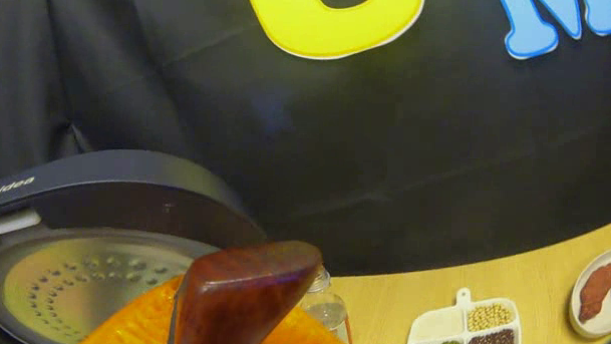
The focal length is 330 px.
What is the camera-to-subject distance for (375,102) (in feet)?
1.640

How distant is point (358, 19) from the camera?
0.442m

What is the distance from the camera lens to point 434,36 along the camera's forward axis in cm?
44.3

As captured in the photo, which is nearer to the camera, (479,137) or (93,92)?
(479,137)

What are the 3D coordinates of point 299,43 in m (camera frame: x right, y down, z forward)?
(0.000, -0.229, 0.475)

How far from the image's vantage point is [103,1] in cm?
49.4

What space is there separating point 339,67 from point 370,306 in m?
0.448

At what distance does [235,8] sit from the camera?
1.546ft

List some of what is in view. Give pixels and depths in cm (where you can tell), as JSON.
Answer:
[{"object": "wooden spoon", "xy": [237, 315], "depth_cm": 6.7}, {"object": "lid", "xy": [90, 195]}]

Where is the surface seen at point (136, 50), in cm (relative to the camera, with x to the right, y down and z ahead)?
(-32.3, -27.4, 52.5)

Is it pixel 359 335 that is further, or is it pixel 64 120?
pixel 64 120

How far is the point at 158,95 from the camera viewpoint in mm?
550

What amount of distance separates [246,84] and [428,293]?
515 mm

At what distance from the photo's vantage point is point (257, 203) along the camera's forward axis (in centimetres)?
60.1

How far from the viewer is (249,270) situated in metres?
0.067

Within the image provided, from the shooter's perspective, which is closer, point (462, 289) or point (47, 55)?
point (462, 289)

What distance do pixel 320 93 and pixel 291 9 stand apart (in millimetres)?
163

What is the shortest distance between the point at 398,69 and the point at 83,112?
65.9 cm
